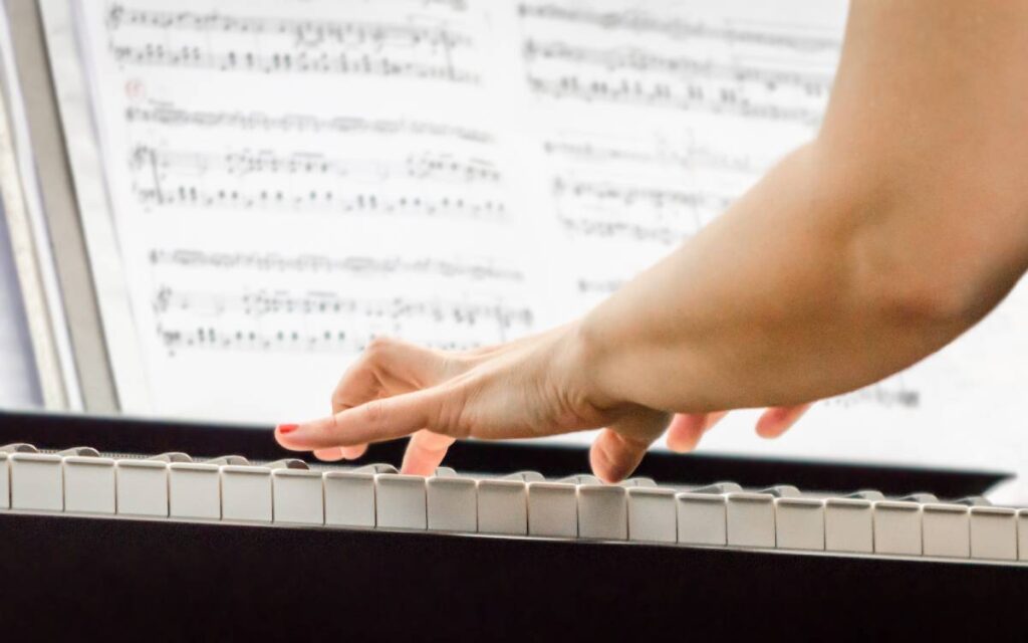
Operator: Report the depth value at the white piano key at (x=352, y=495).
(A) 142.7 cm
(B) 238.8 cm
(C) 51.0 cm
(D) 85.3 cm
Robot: D
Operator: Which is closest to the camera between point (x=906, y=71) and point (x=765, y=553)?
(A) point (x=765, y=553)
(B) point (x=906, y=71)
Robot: B
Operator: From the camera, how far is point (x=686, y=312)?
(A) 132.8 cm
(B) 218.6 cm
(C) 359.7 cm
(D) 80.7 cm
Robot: D
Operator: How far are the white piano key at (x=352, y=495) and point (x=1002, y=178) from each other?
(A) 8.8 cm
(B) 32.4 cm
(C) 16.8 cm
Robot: B
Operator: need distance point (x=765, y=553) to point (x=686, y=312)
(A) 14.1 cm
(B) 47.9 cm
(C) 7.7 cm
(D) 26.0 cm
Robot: A
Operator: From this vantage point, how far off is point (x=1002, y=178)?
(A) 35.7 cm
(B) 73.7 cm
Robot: B
